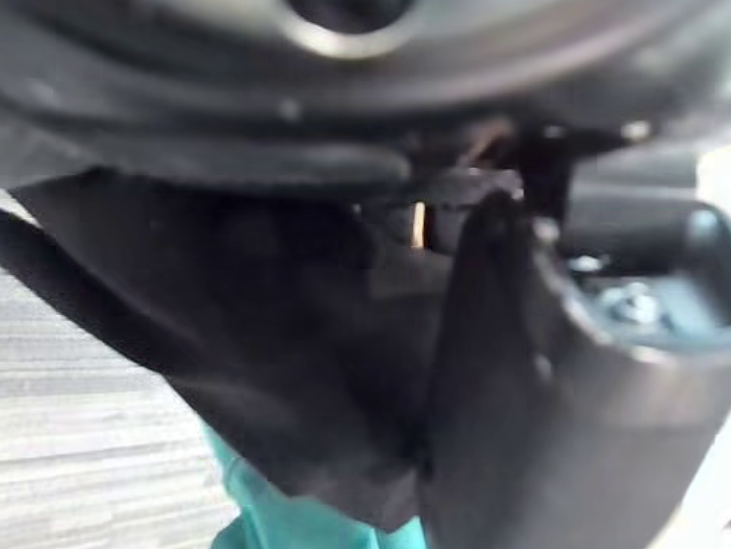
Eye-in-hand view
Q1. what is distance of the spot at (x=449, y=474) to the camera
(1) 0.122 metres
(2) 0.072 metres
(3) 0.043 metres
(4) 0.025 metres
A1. 2

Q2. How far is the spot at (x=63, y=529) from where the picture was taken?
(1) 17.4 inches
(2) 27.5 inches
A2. 2

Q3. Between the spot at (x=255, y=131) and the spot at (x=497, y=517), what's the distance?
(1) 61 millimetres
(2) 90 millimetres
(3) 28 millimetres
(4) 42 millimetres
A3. 1

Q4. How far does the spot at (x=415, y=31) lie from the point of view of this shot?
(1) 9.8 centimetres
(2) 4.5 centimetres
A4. 2

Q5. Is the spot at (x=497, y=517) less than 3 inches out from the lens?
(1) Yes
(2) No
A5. 1

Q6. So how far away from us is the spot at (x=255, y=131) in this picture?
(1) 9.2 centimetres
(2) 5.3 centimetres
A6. 2

